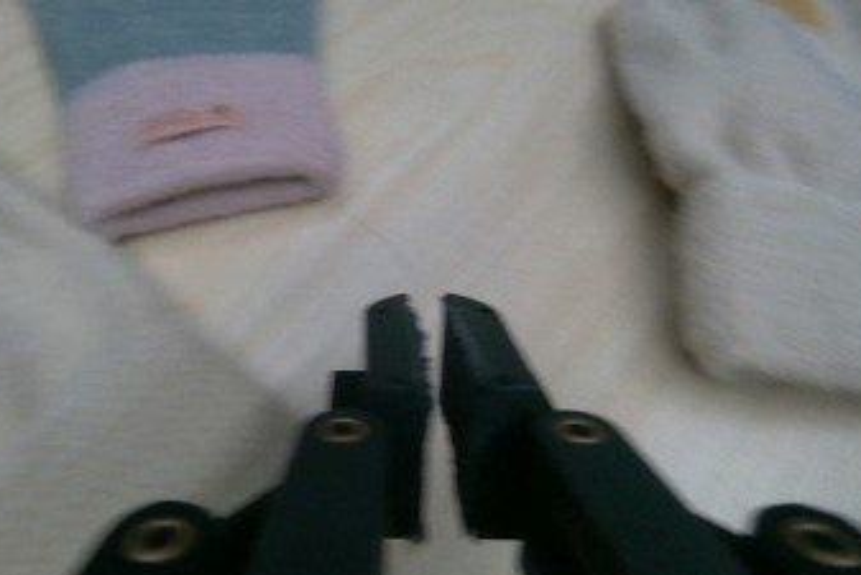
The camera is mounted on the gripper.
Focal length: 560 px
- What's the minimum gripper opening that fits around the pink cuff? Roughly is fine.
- 3 in
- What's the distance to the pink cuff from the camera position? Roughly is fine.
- 6 in
